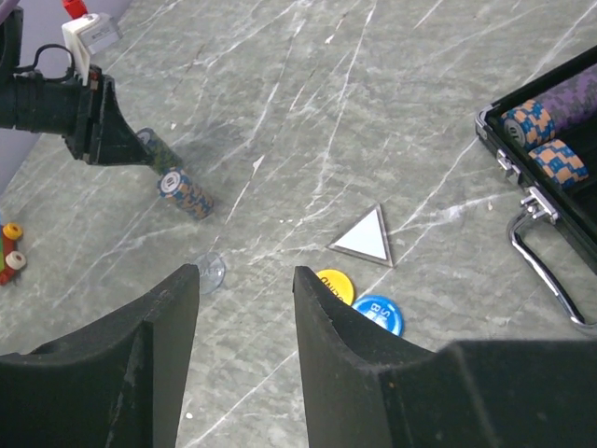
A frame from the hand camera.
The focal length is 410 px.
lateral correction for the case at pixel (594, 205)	27.6 cm right
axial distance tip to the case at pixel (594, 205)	13.8 cm
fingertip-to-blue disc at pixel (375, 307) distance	25.6 cm
